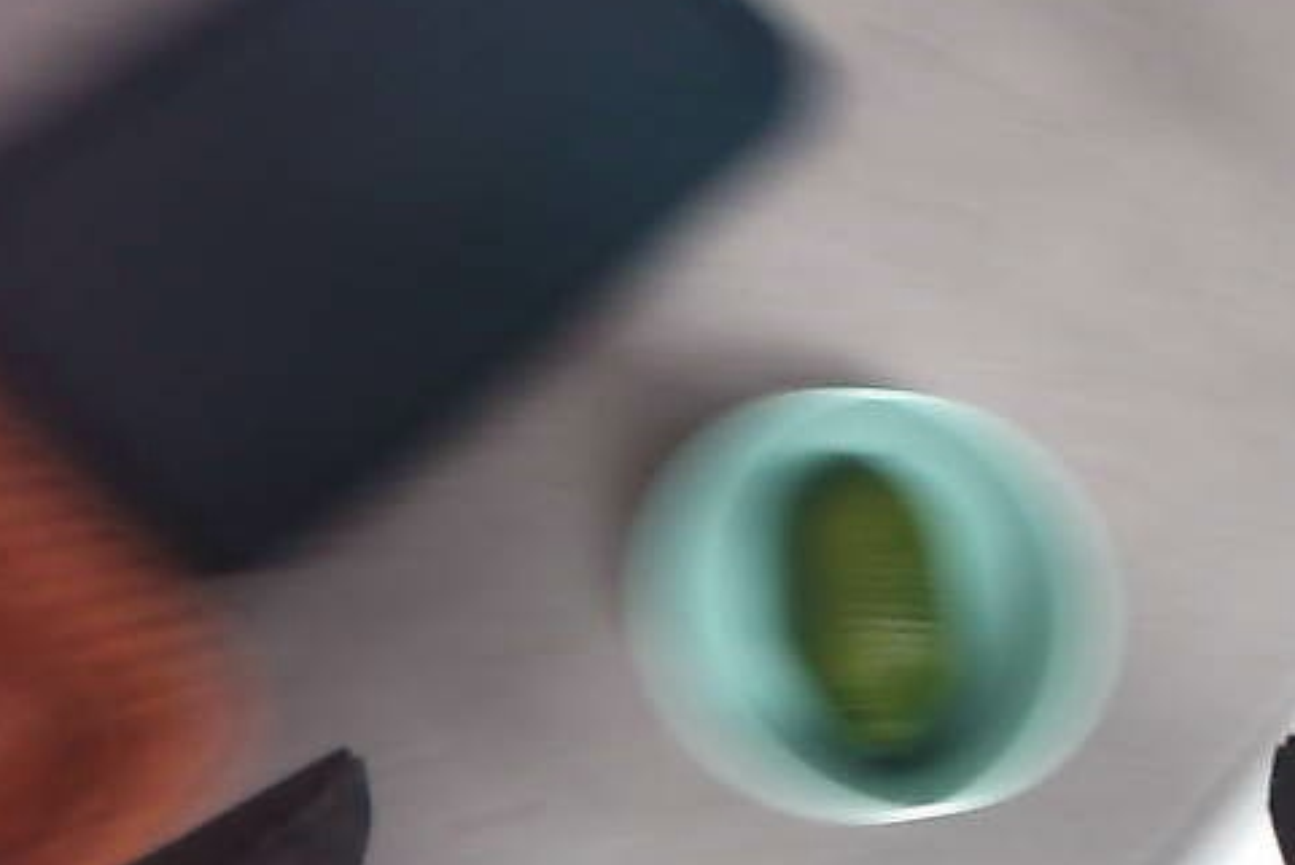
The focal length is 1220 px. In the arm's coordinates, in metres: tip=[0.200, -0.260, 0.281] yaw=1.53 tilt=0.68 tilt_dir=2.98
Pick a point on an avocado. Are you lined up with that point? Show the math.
Avocado: pixel (865, 604)
Where the gripper would land, going straight down: (746, 847)
Offset right in the image: about 0.031 m
Offset up in the image: about 0.065 m
Image right, in the arm's axes = (cos(yaw), sin(yaw)) = (cos(1.53), sin(1.53)) = (0.041, 0.999)
Image up, in the arm's axes = (-sin(yaw), cos(yaw)) = (-0.999, 0.041)
Move = offset right * image right + offset up * image up = 0.031 * (0.041, 0.999) + 0.065 * (-0.999, 0.041) = (-0.064, 0.034) m
Goal = tip + move = (0.200, -0.260) + (-0.064, 0.034) = (0.136, -0.226) m
Length of the move = sqrt((-0.064)^2 + 0.034^2) = 0.072 m
Lined up (within 0.02 m)? 0.072 >= 0.02, so no
